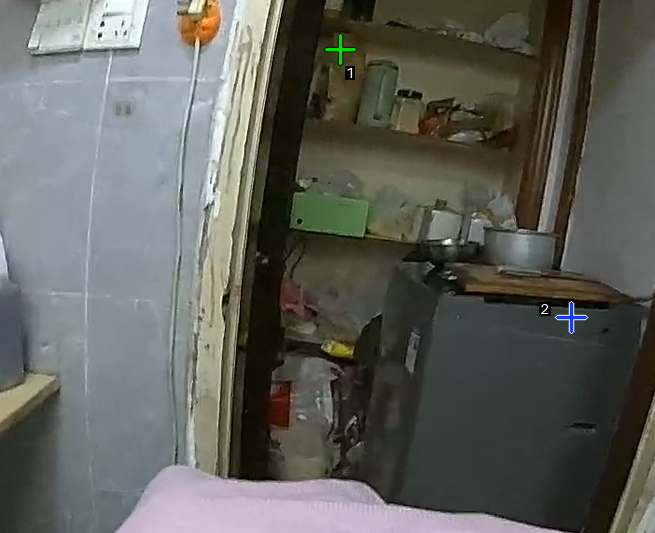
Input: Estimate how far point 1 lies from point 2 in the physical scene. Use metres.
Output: 1.291 metres
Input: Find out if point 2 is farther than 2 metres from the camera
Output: No
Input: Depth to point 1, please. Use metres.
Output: 1.943 metres
